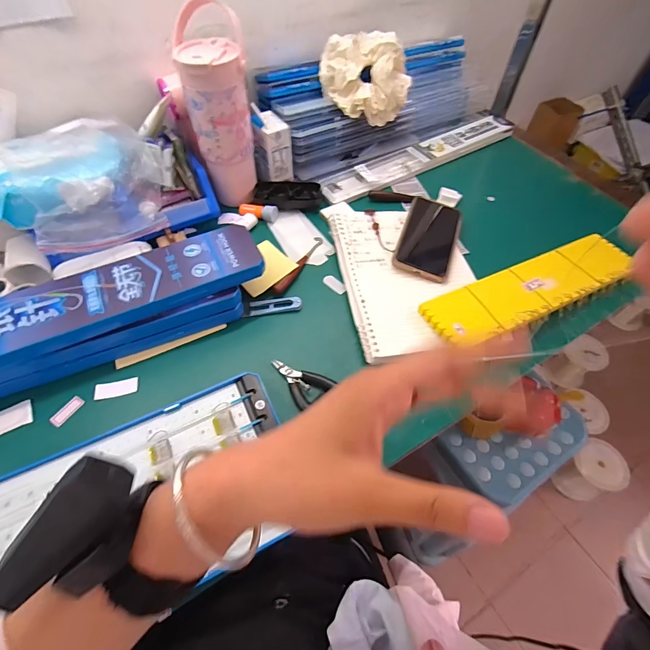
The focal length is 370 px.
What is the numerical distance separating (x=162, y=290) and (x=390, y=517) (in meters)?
0.370

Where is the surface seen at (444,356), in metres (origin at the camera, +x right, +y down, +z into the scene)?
(0.063, 0.017, 0.193)

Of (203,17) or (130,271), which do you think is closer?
(130,271)

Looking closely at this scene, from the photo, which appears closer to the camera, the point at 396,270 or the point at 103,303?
the point at 103,303

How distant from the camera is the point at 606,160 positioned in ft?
3.689

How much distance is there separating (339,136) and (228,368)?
435 millimetres

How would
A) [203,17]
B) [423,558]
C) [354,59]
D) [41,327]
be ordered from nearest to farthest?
1. [41,327]
2. [203,17]
3. [354,59]
4. [423,558]

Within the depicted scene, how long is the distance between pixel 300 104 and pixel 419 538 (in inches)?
39.03

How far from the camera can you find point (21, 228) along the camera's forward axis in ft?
1.506

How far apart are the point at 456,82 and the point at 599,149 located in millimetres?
711

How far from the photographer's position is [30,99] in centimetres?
50.8

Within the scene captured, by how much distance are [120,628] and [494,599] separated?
1042mm

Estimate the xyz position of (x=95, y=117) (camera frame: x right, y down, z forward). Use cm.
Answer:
(-35.5, -32.2, 57.1)

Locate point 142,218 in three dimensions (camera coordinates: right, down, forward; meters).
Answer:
(-0.265, -0.155, 0.534)

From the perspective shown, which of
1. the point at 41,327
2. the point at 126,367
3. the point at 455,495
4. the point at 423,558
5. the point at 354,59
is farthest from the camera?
the point at 423,558

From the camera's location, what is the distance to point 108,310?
42.2 centimetres

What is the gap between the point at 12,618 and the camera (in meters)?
0.193

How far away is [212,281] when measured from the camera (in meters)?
0.447

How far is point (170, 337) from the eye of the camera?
0.473 m

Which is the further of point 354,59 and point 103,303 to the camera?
point 354,59

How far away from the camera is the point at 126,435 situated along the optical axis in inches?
15.86

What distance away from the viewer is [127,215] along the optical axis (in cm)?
52.7

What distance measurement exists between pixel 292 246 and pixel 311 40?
1.331ft
